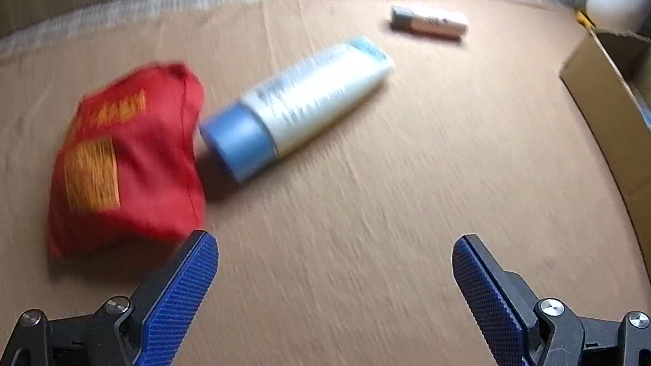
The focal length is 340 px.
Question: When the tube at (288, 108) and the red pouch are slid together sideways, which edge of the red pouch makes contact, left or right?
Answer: Right.

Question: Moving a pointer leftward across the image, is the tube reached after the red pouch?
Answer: No.

